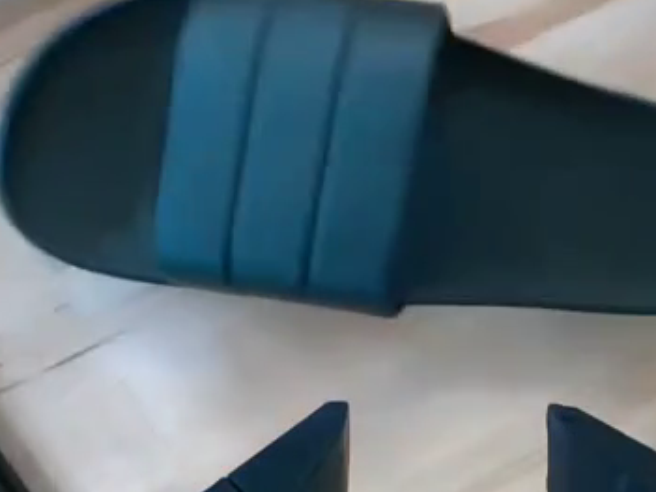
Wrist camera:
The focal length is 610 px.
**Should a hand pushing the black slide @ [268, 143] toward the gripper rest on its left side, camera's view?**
yes

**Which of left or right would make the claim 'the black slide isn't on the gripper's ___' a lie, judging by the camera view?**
left

